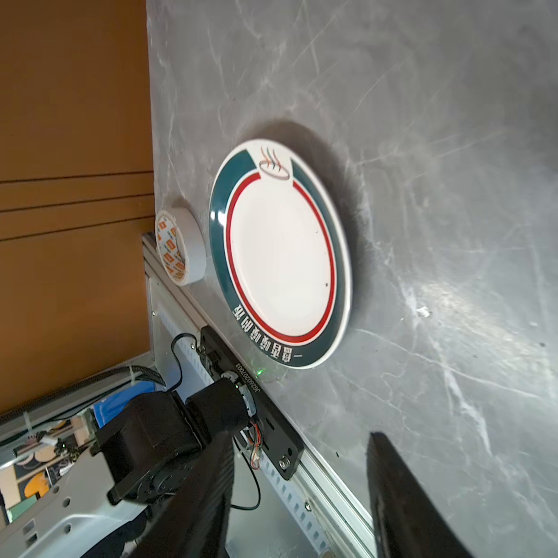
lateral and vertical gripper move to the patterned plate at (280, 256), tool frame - Left: 1.4 centimetres / down: 2.5 centimetres.
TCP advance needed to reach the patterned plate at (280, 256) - 18.7 centimetres.
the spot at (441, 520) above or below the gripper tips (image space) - Below.
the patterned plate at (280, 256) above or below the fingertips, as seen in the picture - Above.
